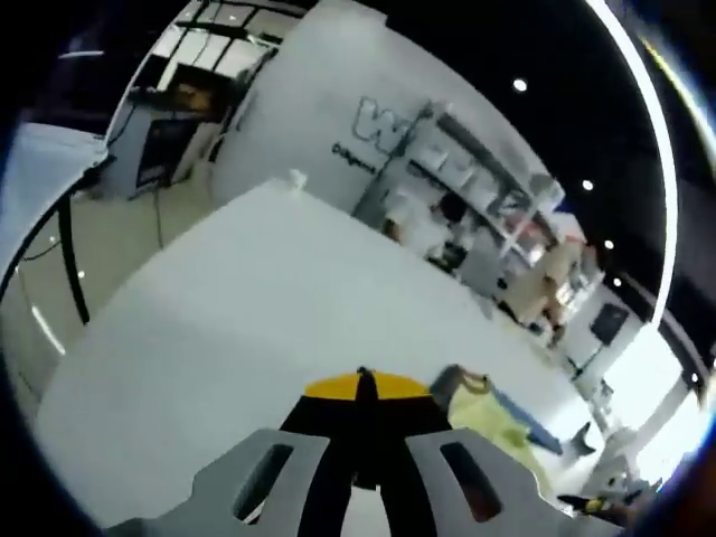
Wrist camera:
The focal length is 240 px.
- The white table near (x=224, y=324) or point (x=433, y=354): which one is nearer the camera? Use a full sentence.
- Weighing the white table near (x=224, y=324) against point (x=433, y=354) for camera distance, the nearer is the white table near (x=224, y=324).
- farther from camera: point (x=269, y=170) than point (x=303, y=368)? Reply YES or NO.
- YES
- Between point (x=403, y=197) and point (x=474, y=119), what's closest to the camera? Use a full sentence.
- Depth-wise, of point (x=403, y=197) and point (x=474, y=119), the nearer is point (x=403, y=197).
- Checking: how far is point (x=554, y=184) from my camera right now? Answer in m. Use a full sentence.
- The camera is separated from point (x=554, y=184) by 2.06 meters.
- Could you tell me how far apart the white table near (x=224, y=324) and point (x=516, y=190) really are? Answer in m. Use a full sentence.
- The white table near (x=224, y=324) and point (x=516, y=190) are 3.21 meters apart.
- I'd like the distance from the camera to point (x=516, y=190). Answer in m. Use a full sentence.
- From the lens, point (x=516, y=190) is about 2.44 meters away.
